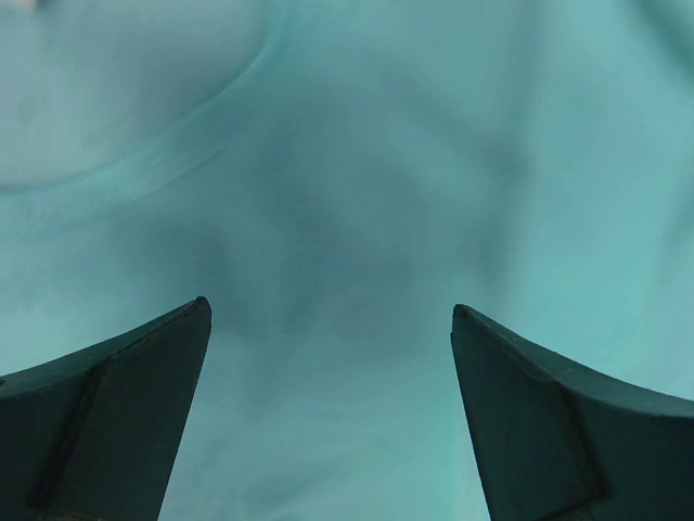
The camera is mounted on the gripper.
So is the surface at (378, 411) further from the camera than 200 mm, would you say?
Yes
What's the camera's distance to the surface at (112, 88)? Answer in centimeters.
13.7 cm
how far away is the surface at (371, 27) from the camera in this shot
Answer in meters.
0.151 m
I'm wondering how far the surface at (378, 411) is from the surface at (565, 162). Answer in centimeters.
16.0 cm
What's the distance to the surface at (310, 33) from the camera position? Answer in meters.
0.147 m
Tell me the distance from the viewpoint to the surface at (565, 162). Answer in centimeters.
20.1 cm
